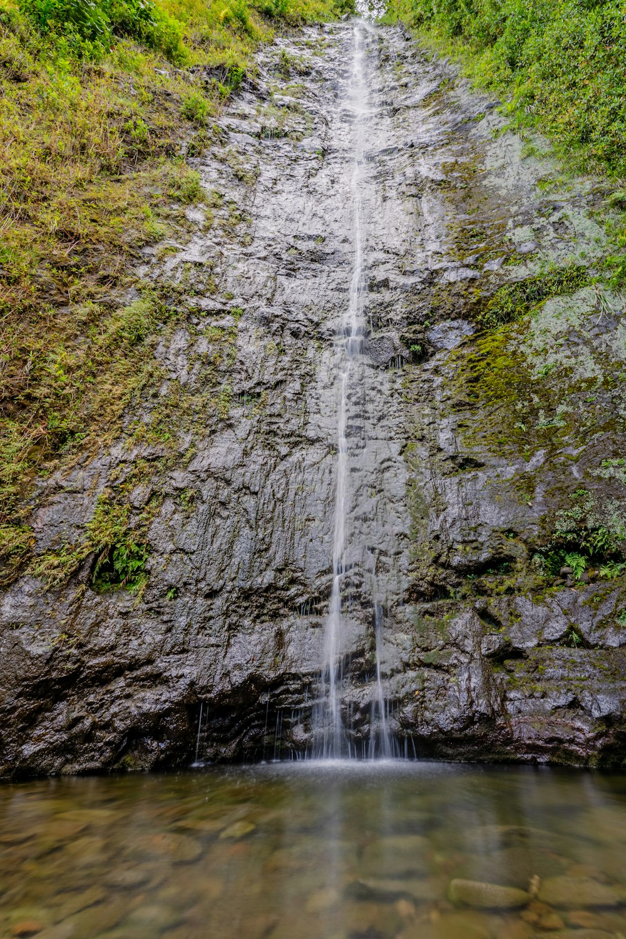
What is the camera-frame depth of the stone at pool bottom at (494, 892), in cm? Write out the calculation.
Opposite edges: (448, 889), (528, 902)
Real size across the view ≈ 35.1 cm
Size in the image = sqrt((528 - 448)^2 + (902 - 889)^2) = 81 px
Focal length ≈ 410 px
Depth = focal length * real size / size in the image = 410 * 35.1 / 81 = 177.7 cm
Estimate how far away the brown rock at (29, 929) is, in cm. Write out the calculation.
Opposite edges: (11, 934), (42, 923)
Real size across the view ≈ 13.4 cm
Size in the image = sqrt((42 - 11)^2 + (934 - 923)^2) = 33 px
Depth = focal length * real size / size in the image = 410 * 13.4 / 33 = 166.5 cm
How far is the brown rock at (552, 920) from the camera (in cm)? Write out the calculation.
Opposite edges: (537, 922), (564, 922)
Real size across the view ≈ 10.3 cm
Size in the image = 564 - 537 = 27 px
Depth = focal length * real size / size in the image = 410 * 10.3 / 27 = 156.4 cm
